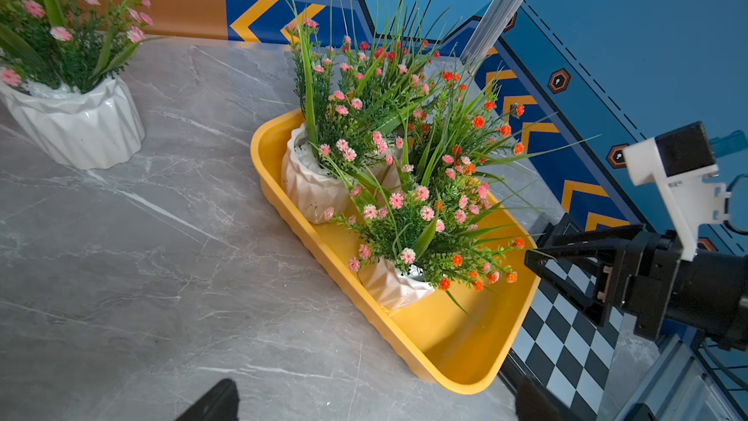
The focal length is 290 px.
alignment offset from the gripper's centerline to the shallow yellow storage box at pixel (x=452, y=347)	right: 9.1 cm; down: 19.5 cm
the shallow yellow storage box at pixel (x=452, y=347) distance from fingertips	29.0 cm
